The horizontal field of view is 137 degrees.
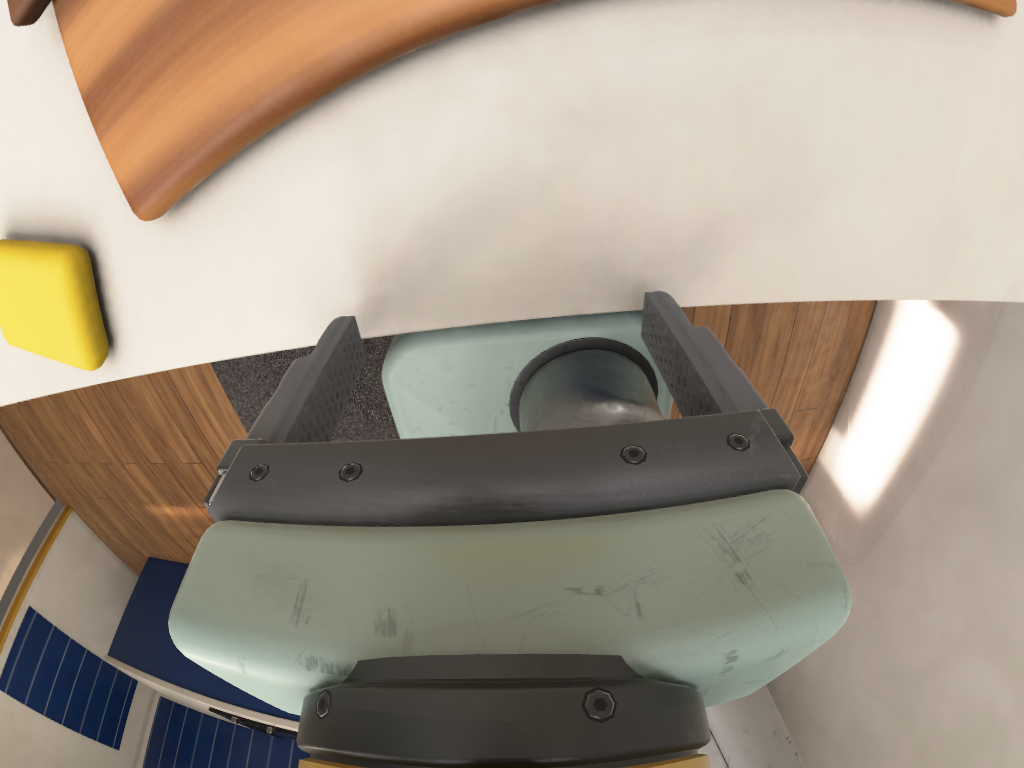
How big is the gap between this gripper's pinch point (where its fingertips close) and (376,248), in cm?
6.0

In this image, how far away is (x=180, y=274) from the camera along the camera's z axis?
0.528 feet

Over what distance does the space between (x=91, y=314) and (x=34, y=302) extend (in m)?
0.047

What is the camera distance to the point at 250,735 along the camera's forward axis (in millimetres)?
1966

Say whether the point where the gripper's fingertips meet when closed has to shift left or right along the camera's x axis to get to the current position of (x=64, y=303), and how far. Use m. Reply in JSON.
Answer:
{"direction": "left", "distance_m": 0.232}

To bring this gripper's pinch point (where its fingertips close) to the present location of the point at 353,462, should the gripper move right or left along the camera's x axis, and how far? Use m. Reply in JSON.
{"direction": "left", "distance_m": 0.025}

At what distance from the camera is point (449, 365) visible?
42.9 centimetres

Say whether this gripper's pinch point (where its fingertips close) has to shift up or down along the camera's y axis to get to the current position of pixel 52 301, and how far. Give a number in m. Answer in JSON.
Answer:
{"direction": "up", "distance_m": 0.021}

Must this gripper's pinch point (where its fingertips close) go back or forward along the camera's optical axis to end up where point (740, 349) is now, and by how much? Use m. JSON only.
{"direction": "forward", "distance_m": 1.089}

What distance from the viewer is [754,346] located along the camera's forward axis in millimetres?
1245

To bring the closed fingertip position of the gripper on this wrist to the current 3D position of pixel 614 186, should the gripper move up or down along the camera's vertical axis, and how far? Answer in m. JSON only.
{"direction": "up", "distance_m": 0.053}

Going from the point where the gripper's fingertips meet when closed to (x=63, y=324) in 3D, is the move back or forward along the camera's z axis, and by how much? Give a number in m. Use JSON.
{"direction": "back", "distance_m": 0.021}

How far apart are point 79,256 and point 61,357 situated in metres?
0.068

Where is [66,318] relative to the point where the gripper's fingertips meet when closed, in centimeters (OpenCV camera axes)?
(-23.6, -1.2, -2.3)

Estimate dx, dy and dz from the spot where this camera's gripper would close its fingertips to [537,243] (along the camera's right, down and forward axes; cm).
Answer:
(1.5, -3.3, 0.2)

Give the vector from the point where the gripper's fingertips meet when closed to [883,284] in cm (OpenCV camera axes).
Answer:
(21.2, -3.2, 0.9)

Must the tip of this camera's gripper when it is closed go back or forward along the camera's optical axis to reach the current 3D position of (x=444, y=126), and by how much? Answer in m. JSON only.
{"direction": "back", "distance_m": 0.026}

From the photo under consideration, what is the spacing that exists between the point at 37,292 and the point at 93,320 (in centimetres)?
4.4

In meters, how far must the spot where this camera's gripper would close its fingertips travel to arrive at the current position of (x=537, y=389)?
0.251

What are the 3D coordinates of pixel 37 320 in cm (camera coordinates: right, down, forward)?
(-27.7, -3.7, 13.7)
